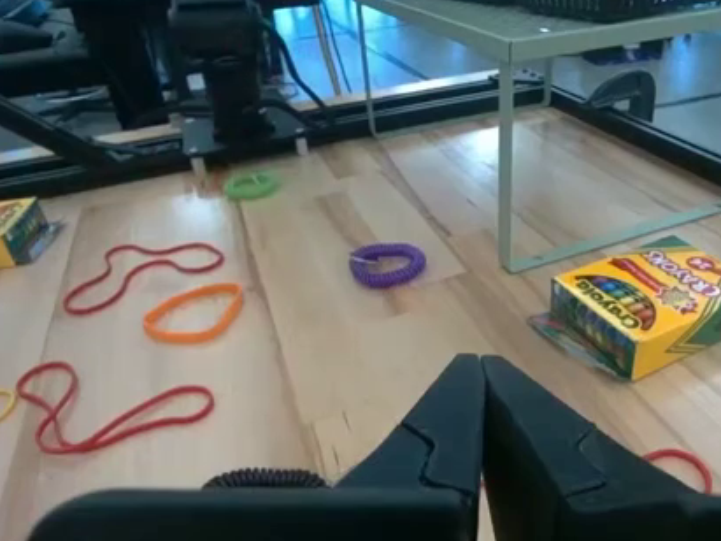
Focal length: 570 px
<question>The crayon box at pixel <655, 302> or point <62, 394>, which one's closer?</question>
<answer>crayon box at pixel <655, 302></answer>
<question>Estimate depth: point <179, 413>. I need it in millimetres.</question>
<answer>314</answer>
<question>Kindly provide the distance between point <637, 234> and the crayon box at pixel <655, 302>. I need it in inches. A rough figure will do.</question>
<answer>5</answer>
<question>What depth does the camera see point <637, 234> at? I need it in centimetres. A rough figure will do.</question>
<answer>40</answer>
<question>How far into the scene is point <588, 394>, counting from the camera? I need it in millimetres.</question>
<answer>281</answer>
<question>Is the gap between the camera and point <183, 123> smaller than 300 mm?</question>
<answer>no</answer>
